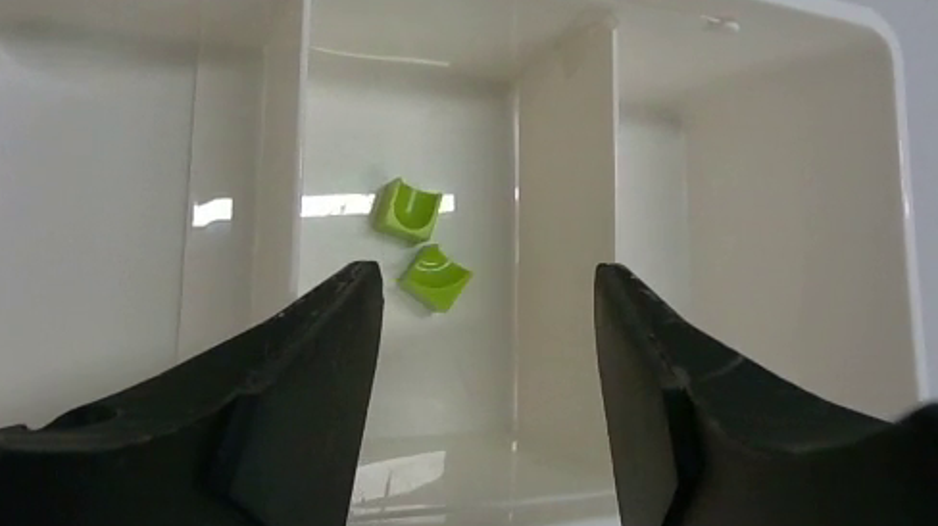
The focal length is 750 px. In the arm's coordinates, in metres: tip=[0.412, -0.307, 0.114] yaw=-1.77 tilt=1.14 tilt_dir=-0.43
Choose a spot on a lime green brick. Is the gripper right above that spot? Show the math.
Lime green brick: pixel (435, 281)
Where the gripper would land: (368, 306)
Offset right in the picture ≈ 0.019 m
Offset up in the picture ≈ 0.008 m
Picture right, in the arm's axes = (cos(yaw), sin(yaw)) = (cos(-1.77), sin(-1.77)) = (-0.198, -0.980)
Picture up, in the arm's axes = (-sin(yaw), cos(yaw)) = (0.980, -0.198)
Move = offset right × picture right + offset up × picture up = 0.019 × (-0.198, -0.980) + 0.008 × (0.980, -0.198) = (0.004, -0.020) m
New position = tip + move = (0.412, -0.307) + (0.004, -0.020) = (0.416, -0.327) m
Distance to move = √(0.004² + (-0.020)²) = 0.02040 m
Lined up (within 0.02 m)? 0.02040 ≥ 0.02, so no
